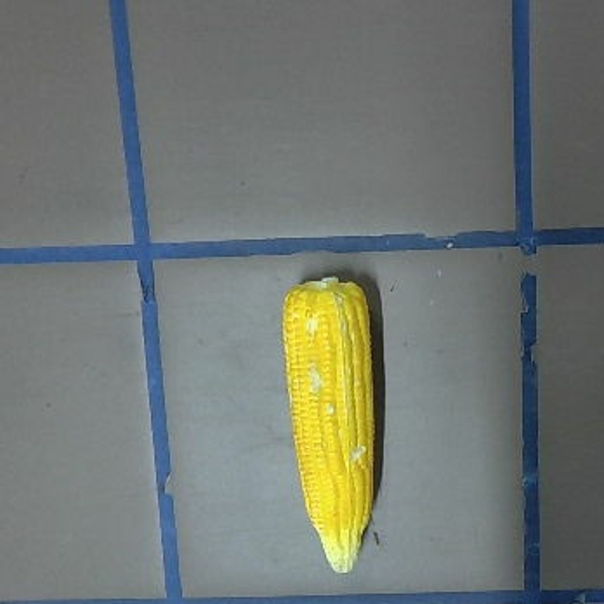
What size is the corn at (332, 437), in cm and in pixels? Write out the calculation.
Actual size ≈ 18.3 cm
Endpoints: (322, 280), (342, 571)
Apparent size = √((342 − 322)² + (571 − 280)²) = 292 px
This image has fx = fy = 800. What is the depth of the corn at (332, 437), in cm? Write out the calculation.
Depth = focal length × actual size ÷ apparent size = 800 × 18.3 ÷ 292 = 50.1 cm
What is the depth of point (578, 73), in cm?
47.8
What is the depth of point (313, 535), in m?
0.533
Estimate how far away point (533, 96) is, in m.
0.481
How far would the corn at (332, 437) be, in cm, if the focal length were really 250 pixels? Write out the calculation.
Depth = focal length × actual size ÷ apparent size = 250 × 18.3 ÷ 292 = 15.7 cm
